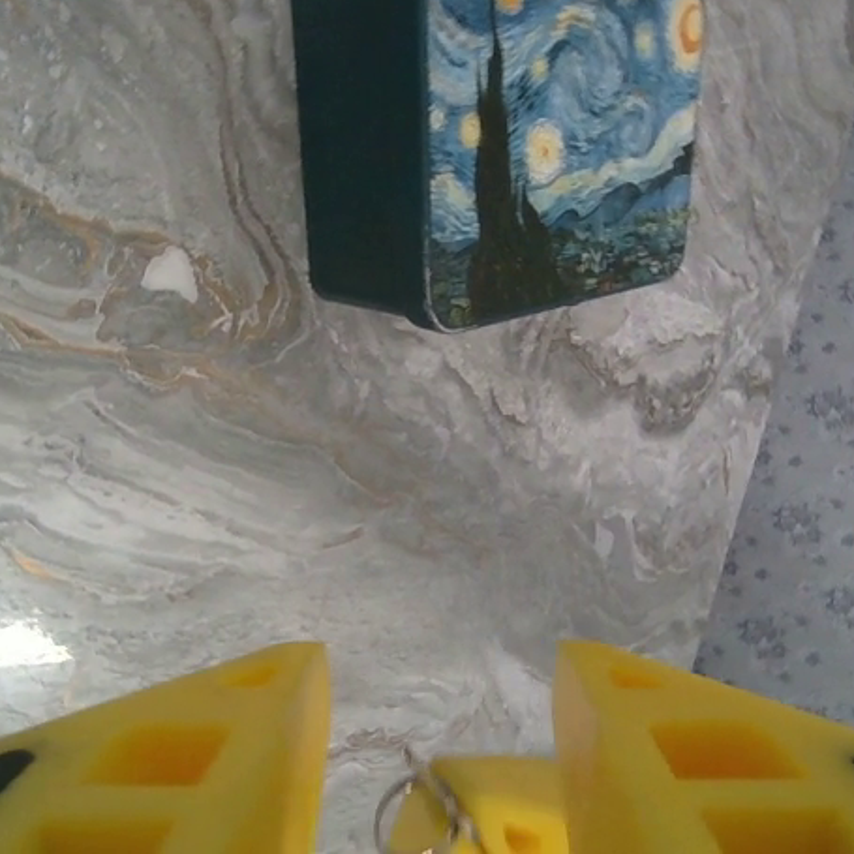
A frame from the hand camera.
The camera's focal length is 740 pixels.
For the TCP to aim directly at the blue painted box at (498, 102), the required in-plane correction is 1 inch right and 2 inches up.
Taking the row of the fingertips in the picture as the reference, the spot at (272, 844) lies below it.
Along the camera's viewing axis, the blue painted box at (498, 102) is 10 inches out.
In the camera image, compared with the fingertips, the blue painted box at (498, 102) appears higher.
